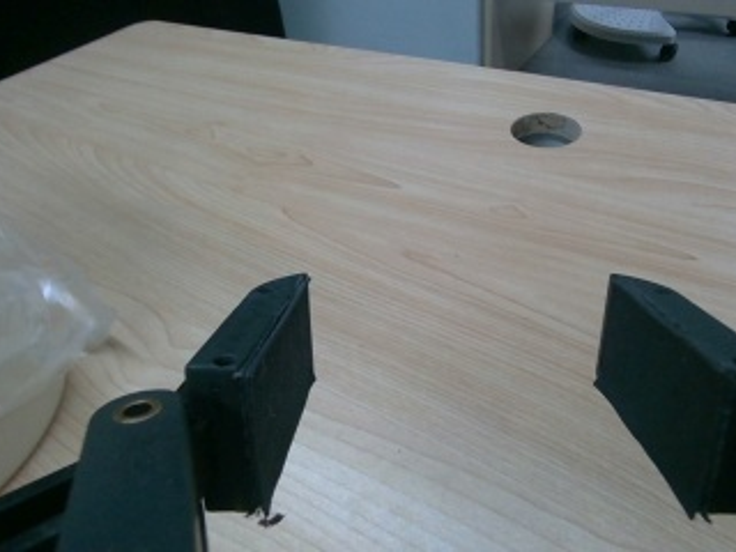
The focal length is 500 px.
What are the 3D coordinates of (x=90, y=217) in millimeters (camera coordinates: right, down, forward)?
(-182, -39, 347)

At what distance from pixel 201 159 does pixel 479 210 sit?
0.21 meters

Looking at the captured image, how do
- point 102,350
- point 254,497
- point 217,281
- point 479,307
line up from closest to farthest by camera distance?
point 254,497 → point 479,307 → point 102,350 → point 217,281

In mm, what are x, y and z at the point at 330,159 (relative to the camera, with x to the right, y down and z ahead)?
(-26, -82, 355)

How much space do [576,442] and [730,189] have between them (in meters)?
0.19

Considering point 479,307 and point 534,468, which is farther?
point 479,307

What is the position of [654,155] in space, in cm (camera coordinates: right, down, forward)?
(18.4, -7.8, 30.4)

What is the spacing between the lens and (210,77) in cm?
49.1

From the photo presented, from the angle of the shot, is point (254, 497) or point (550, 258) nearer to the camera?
point (254, 497)

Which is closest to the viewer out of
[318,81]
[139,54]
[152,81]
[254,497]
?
[254,497]

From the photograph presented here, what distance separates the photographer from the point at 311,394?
0.22 m

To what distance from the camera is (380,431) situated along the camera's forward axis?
204mm

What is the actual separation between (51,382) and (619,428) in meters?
0.24

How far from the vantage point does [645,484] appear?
0.17m

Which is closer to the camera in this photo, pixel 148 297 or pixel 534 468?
pixel 534 468

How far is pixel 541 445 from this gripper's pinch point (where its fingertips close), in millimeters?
108

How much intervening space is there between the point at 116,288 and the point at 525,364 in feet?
0.74

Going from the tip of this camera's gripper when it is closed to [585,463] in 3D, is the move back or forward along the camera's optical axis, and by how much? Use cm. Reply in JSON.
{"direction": "forward", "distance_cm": 7.0}

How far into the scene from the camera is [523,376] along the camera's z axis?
21.0 cm

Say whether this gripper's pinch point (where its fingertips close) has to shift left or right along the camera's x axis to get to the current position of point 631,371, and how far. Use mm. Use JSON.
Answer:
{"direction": "right", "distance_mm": 29}

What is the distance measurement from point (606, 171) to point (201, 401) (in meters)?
0.30

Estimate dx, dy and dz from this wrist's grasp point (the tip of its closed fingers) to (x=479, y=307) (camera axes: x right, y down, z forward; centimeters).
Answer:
(3.5, 0.9, 12.9)

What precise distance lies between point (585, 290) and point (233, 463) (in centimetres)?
20.7

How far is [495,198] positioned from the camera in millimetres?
296

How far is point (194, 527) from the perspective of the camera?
0.05 metres

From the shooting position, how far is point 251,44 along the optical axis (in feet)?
1.78

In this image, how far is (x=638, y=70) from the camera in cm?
158.5
